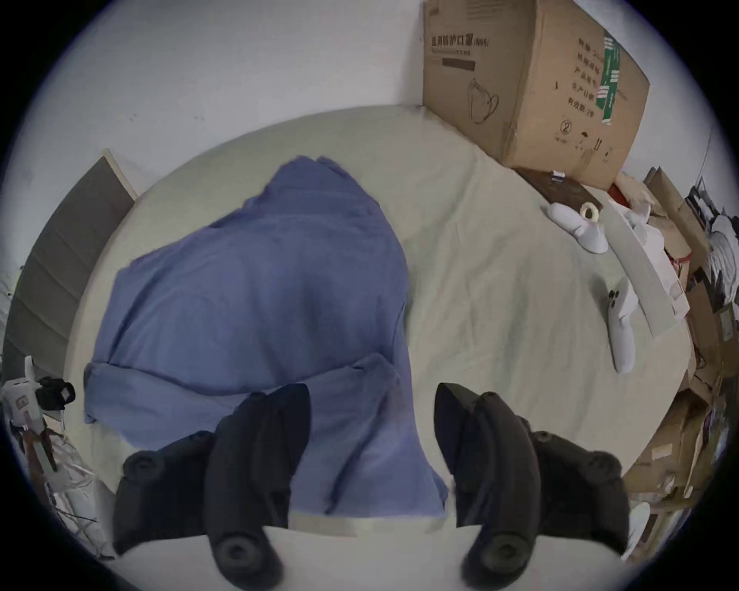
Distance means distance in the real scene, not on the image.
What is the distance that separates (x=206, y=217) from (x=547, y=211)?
2.084 feet

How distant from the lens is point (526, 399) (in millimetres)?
160

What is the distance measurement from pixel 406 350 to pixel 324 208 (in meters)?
0.221

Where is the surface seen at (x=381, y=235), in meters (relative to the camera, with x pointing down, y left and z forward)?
(-0.073, -0.015, 0.257)

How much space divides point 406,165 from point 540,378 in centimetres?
38.9

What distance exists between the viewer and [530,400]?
15.9 centimetres

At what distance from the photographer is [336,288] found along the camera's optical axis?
0.740 feet

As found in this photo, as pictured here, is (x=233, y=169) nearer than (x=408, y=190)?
No

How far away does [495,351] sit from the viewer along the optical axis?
188 mm

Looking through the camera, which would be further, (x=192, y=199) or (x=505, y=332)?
(x=192, y=199)

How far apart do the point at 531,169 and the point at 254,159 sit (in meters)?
0.691

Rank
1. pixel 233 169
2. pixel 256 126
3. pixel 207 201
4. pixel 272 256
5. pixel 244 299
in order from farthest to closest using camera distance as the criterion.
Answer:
pixel 256 126 > pixel 233 169 > pixel 207 201 > pixel 272 256 > pixel 244 299

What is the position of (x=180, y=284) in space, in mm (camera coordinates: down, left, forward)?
(-17, 281, 246)

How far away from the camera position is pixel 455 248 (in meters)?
0.250

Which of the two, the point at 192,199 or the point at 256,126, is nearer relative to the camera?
the point at 192,199

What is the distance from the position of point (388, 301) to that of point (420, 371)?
0.073 meters

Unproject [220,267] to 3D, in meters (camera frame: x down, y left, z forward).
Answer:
(-0.039, 0.202, 0.252)

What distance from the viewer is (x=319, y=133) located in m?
0.486

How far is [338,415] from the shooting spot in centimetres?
16.2

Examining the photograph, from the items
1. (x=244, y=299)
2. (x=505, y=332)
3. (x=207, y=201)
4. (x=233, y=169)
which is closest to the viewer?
(x=505, y=332)

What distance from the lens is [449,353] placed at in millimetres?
192

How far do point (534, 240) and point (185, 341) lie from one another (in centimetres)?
48.9

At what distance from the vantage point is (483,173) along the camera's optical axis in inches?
13.45
